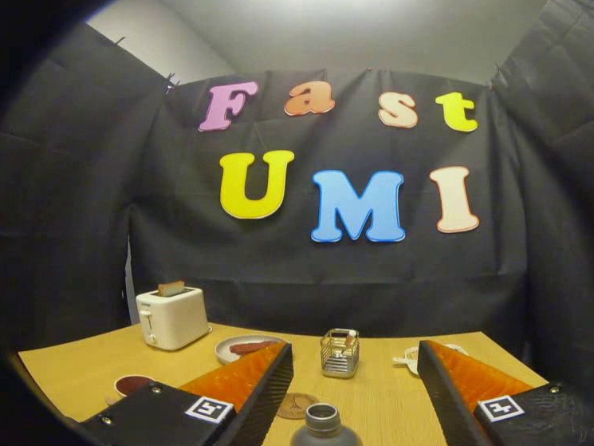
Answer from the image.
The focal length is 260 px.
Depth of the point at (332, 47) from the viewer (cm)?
Roughly 218.4cm from the viewpoint.
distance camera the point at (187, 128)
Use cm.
Maybe 123.7cm.
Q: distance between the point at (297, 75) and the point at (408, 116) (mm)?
About 620mm, straight-line.
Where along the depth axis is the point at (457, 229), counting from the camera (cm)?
The camera is 76.3cm from the point at (457, 229).
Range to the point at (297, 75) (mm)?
About 1137mm.
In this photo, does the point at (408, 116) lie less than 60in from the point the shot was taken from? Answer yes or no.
Yes.
